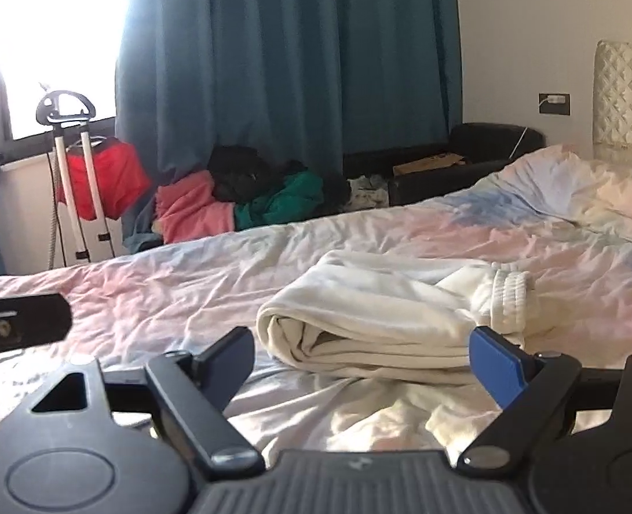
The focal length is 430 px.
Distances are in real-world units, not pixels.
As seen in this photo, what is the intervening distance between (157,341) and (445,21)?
2.051m

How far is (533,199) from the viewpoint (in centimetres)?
96.5

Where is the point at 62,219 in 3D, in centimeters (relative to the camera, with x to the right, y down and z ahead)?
(-100.9, -13.2, 148.8)

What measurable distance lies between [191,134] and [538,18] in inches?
60.84

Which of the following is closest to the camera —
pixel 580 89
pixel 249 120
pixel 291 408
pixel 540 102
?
pixel 291 408

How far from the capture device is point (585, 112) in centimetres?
129.2

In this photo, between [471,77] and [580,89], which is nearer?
[580,89]

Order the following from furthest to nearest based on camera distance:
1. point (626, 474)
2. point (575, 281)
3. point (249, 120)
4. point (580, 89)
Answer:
point (249, 120), point (580, 89), point (575, 281), point (626, 474)

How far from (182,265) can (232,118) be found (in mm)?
1187

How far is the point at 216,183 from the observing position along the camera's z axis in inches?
66.98

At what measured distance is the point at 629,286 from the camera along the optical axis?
20.91 inches

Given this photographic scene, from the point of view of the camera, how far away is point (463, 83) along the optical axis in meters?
2.016

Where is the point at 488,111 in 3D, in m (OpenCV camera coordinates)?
(0.828, -0.704, 1.886)

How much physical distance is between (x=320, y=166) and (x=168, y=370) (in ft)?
6.345

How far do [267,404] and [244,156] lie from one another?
1498mm

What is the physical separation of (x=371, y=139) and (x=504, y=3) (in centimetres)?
91.7

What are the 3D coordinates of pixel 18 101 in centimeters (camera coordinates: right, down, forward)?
(-149.4, -72.4, 165.2)

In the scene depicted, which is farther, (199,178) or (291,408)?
(199,178)

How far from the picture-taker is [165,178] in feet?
5.698

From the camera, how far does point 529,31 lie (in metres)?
1.448

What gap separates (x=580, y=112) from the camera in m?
1.318

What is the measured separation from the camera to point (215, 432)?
6.7 centimetres

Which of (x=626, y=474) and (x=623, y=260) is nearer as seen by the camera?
(x=626, y=474)
